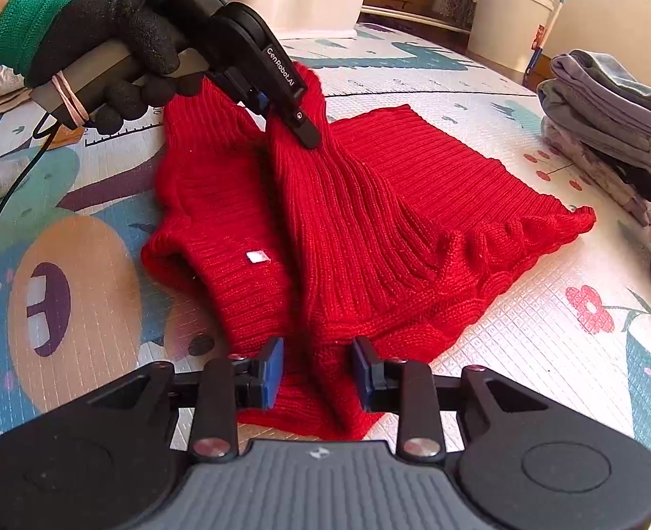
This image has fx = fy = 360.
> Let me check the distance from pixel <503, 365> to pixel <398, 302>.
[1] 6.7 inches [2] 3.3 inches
[2]
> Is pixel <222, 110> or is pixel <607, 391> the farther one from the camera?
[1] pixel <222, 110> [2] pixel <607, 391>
[1]
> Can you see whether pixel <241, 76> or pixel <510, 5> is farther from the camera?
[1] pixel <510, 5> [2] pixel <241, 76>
[1]
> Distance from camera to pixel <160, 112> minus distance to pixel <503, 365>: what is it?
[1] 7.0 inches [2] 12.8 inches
[1]
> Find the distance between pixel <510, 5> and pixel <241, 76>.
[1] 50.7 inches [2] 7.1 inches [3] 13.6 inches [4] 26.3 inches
[1]
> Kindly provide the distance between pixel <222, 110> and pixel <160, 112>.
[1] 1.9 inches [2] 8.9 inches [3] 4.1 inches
[3]
